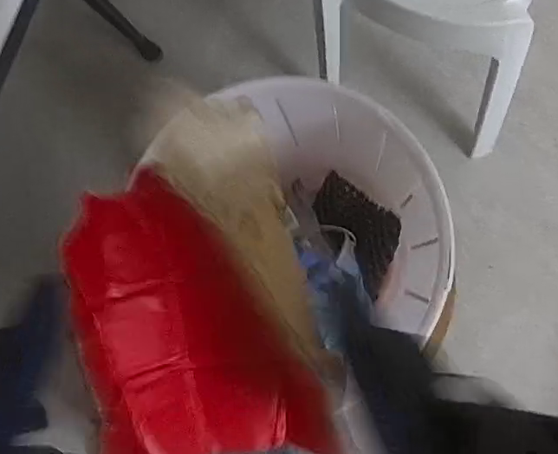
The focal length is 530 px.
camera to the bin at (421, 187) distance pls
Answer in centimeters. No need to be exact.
It's 40 centimeters away.

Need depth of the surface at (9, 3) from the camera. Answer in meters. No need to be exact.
Its depth is about 0.19 meters.

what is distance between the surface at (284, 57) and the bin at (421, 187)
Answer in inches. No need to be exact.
Around 25 inches.

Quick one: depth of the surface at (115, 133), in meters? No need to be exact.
It's 1.02 meters away.

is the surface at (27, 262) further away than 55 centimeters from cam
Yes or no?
Yes.

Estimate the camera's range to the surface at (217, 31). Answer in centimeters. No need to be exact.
Close to 99 centimeters.

